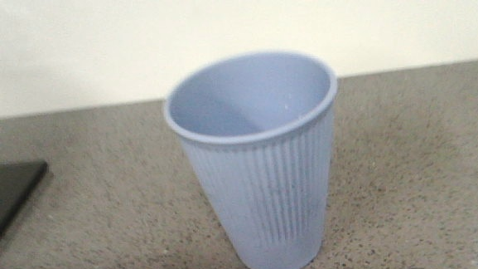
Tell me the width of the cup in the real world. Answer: 7.0 cm
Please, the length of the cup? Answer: 11.0 cm
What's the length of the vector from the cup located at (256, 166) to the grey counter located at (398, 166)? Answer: 16.3 cm
